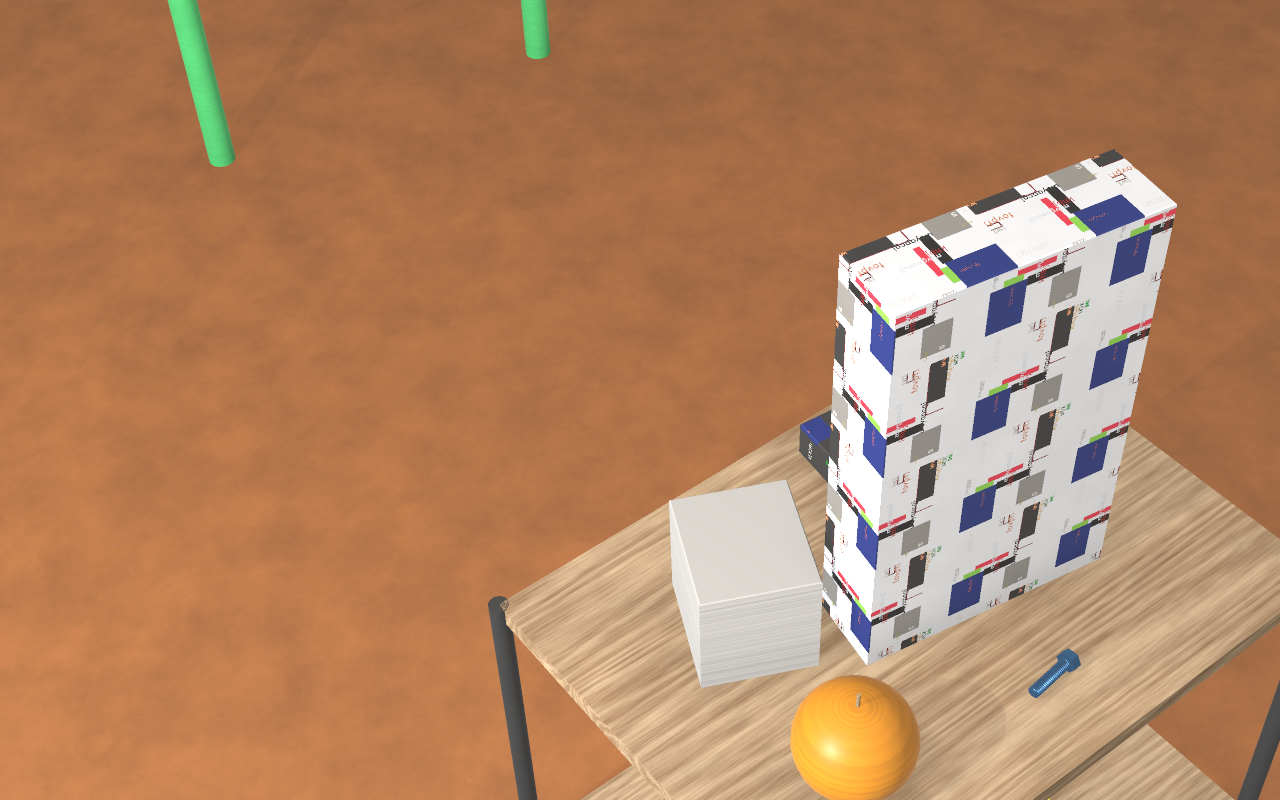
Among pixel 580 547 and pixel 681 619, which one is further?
pixel 580 547

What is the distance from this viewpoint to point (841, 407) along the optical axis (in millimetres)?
1046

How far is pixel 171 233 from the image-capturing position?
6.312ft

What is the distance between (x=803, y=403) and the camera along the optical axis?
67.68 inches

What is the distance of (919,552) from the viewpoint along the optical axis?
1098 millimetres

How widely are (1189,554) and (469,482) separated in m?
0.688

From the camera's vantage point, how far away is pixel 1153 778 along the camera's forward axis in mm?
1411

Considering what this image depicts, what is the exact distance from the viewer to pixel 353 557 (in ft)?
5.287

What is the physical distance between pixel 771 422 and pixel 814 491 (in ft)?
1.471

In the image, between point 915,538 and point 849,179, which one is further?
point 849,179

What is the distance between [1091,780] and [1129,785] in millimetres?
28

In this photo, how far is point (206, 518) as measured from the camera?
64.93 inches

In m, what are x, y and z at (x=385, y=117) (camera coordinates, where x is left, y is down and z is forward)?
(0.281, -0.312, 2.047)

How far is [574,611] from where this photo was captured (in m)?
1.194

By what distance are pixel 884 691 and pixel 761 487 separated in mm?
156

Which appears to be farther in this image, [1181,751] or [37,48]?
[37,48]

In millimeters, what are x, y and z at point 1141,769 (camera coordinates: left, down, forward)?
(-383, 282, 1417)
